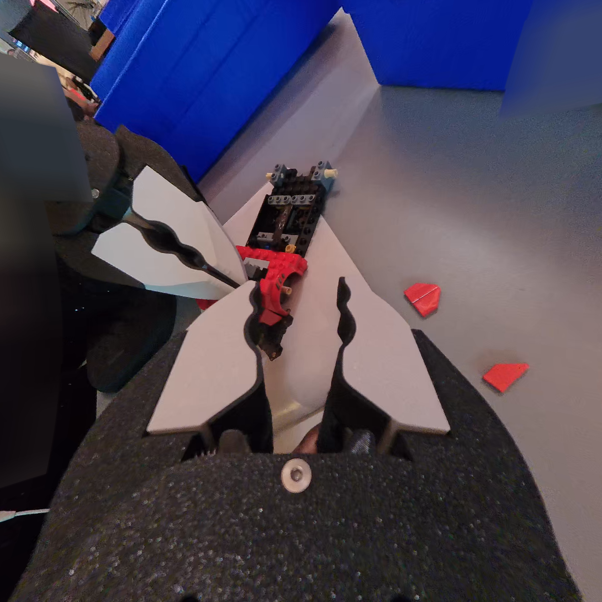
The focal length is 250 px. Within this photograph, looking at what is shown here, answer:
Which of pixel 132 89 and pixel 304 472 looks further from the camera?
pixel 132 89

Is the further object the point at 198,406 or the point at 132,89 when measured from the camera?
the point at 132,89

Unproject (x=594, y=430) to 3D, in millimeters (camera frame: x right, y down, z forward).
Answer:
(100, 44, 86)

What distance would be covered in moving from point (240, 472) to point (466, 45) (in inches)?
8.20

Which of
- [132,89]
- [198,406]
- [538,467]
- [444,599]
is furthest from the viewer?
[132,89]

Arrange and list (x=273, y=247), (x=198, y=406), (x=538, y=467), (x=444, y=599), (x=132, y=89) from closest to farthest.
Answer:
(x=444, y=599) → (x=198, y=406) → (x=538, y=467) → (x=273, y=247) → (x=132, y=89)

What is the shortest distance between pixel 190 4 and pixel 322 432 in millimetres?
321

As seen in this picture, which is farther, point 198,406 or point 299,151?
point 299,151

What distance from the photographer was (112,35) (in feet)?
3.752

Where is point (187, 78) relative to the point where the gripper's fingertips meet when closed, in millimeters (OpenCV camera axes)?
(-102, -192, 86)

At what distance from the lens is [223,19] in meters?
0.212

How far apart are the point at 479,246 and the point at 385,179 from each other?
75mm

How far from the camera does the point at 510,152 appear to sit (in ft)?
0.427

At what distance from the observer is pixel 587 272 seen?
0.329ft

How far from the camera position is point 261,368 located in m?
0.077

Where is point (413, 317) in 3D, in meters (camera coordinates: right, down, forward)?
(0.057, 0.008, 0.129)

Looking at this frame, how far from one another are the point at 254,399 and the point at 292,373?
8.1cm

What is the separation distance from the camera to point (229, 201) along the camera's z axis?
25.7 centimetres

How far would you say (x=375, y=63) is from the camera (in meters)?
0.180

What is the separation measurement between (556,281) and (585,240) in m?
0.020

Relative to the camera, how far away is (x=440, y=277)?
128mm

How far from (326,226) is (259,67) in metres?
0.201

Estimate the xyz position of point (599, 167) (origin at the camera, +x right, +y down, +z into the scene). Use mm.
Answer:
(129, -58, 109)

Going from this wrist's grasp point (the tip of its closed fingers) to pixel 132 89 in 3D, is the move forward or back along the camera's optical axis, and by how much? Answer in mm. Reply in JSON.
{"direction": "forward", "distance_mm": 73}

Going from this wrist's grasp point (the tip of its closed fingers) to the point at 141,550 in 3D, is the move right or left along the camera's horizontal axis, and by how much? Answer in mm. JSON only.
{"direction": "left", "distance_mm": 25}

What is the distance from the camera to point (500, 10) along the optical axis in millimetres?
109

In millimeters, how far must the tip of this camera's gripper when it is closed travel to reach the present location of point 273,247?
44
